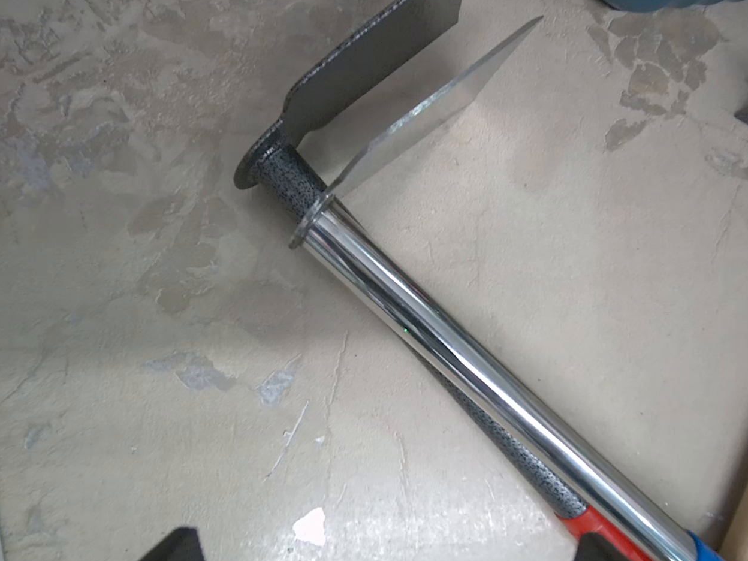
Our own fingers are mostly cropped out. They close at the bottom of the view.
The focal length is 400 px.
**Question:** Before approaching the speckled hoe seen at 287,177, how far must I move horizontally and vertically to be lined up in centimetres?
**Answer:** 4.6 centimetres to the left, 6.2 centimetres up

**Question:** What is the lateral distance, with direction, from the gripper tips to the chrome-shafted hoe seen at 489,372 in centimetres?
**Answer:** 4.0 centimetres to the right

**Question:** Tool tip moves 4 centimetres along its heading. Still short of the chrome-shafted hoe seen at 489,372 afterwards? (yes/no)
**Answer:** Yes

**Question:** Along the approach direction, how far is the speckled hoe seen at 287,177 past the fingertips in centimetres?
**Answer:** 12.0 centimetres

